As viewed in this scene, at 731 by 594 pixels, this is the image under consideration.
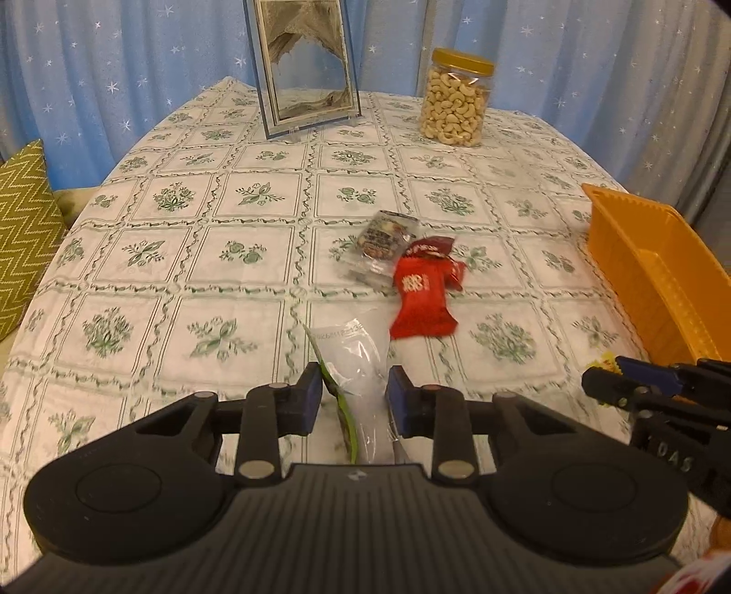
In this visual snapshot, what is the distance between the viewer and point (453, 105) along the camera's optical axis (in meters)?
0.424

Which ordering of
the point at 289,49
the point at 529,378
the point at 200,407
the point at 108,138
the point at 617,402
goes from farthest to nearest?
1. the point at 108,138
2. the point at 289,49
3. the point at 529,378
4. the point at 617,402
5. the point at 200,407

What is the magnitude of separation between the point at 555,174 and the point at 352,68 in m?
0.351

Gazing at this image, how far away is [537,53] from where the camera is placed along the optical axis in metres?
0.581

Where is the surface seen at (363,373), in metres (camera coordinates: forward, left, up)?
(0.145, -0.003, -0.037)

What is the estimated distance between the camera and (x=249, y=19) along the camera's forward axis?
1.017ft

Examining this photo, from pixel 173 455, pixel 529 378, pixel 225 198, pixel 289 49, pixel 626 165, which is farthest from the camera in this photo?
pixel 626 165

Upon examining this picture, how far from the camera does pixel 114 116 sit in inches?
24.64

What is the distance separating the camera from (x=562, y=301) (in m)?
0.266

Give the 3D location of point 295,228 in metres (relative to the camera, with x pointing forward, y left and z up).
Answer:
(0.303, 0.055, 0.055)

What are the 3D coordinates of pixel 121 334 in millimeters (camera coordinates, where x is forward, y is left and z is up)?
(211, 176, -34)

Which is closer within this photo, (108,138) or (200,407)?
(200,407)

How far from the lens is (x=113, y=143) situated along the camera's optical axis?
0.687 metres

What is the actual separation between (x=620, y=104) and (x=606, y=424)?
95.0 centimetres

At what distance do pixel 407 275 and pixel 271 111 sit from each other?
30.4 centimetres

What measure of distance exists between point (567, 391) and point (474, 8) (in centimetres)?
81.0

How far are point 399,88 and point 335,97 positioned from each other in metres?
0.288

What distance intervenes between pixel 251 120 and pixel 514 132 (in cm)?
47.7

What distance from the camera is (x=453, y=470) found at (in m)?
0.060

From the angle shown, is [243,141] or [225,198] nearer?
[225,198]

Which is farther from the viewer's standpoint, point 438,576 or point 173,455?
point 173,455

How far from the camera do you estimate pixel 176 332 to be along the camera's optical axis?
217mm

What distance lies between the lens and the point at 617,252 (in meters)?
0.261
